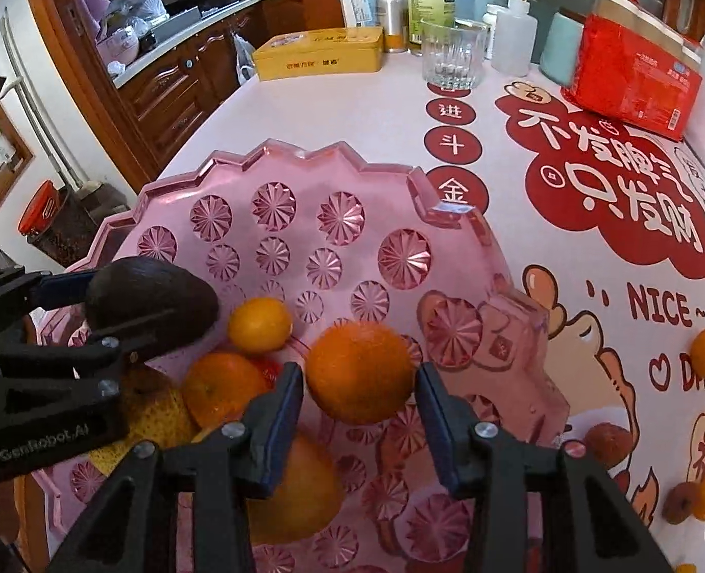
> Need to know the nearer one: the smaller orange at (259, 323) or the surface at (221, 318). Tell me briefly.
Closer: the smaller orange at (259, 323)
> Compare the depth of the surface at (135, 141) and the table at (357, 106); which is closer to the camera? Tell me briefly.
Should be the table at (357, 106).
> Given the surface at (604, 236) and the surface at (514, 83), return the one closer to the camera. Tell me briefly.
That's the surface at (604, 236).
